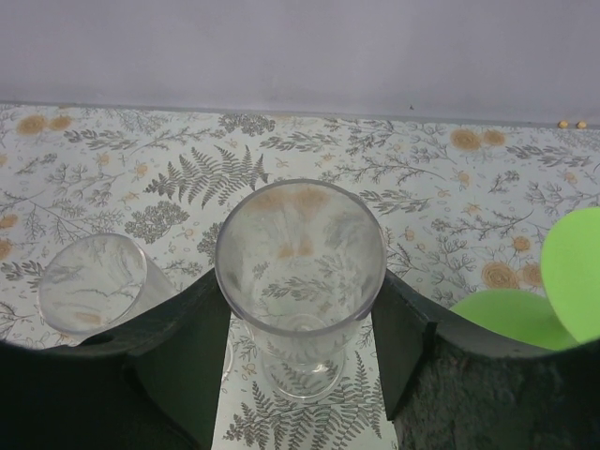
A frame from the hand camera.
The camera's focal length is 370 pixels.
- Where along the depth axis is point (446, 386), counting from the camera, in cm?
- ~6.8 centimeters
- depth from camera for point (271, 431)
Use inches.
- ~13.0 inches
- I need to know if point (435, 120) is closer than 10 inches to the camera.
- No
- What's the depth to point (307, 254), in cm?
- ~16.2 centimeters
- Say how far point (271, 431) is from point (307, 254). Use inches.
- ~9.6 inches
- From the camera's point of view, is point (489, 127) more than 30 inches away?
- No
